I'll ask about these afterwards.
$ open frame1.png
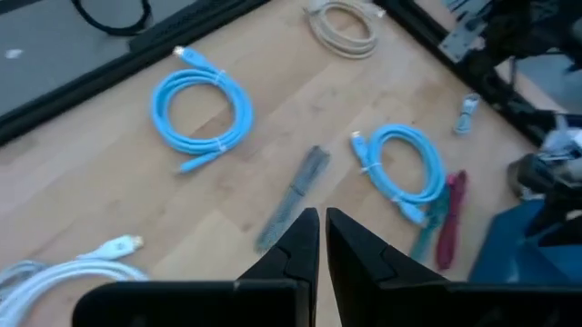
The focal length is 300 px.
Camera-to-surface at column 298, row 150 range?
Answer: roughly 16.8 in
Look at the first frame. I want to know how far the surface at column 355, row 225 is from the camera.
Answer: roughly 3.5 in
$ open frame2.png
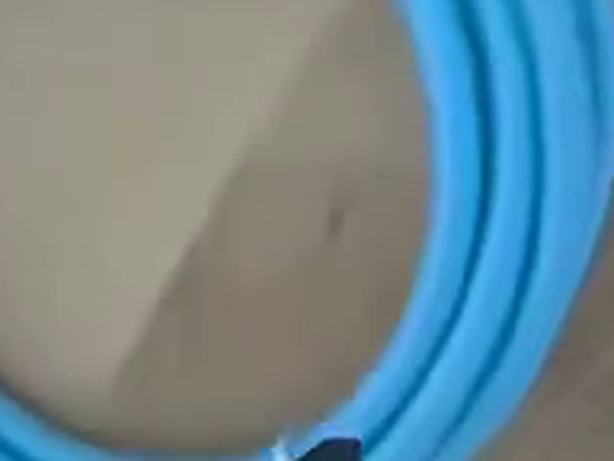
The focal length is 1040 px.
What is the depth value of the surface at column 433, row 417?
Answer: roughly 5.1 in
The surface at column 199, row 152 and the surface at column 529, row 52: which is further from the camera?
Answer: the surface at column 199, row 152
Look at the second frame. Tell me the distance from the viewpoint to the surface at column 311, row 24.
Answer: roughly 5.8 in
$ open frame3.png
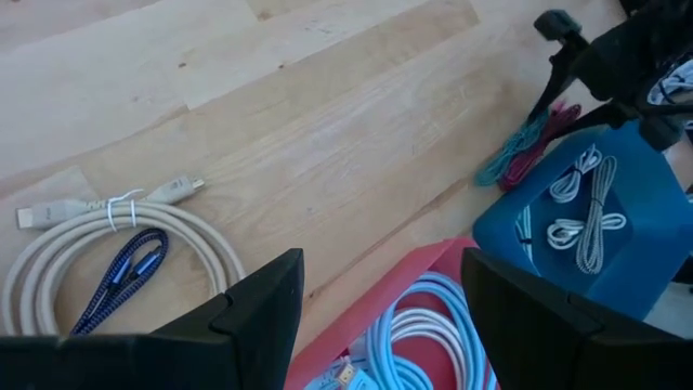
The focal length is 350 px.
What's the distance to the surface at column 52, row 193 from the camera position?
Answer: roughly 10.1 in
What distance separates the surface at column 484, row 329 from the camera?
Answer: roughly 3.6 in
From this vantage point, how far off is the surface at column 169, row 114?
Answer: roughly 11.4 in
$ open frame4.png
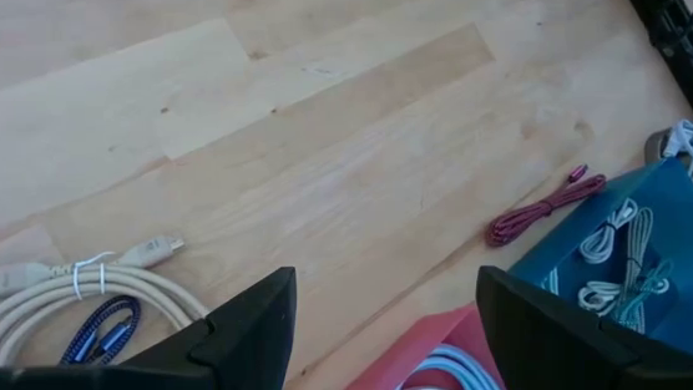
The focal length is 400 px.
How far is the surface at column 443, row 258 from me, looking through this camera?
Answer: roughly 14.7 in
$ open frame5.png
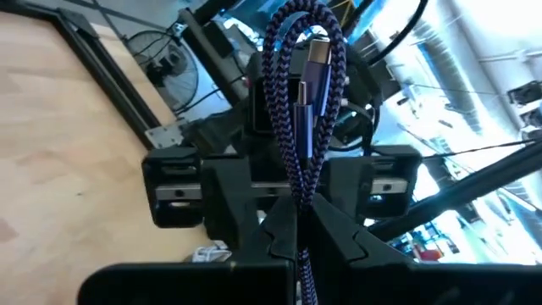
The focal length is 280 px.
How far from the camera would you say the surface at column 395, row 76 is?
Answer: roughly 192.7 in
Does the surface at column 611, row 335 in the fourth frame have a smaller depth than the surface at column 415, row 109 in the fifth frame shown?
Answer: yes
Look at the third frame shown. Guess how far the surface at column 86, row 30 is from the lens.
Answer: roughly 10.8 in
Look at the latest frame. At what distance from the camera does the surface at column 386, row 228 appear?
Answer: roughly 21.4 in
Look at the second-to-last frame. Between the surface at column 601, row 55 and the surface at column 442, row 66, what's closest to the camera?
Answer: the surface at column 442, row 66
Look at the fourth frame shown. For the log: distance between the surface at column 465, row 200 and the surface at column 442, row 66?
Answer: roughly 5.6 in
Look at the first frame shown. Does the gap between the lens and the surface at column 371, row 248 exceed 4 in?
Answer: no
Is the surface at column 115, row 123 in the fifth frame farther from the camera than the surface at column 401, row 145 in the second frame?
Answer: yes
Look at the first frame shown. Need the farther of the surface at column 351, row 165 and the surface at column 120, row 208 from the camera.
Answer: the surface at column 351, row 165
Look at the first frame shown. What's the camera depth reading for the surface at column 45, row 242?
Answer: roughly 11.6 in
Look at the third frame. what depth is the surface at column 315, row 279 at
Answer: roughly 12.6 in
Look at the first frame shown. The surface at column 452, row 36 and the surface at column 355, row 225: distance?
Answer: roughly 27.0 in
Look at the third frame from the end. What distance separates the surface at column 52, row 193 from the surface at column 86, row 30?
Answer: roughly 5.2 in
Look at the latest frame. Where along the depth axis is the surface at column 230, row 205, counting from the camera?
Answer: roughly 5.8 in
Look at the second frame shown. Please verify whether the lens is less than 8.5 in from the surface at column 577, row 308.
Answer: yes
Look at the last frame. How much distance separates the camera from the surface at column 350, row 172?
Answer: roughly 6.6 in
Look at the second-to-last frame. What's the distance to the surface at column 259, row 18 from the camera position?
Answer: roughly 14.1 in
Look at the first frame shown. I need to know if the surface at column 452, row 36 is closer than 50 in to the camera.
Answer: yes
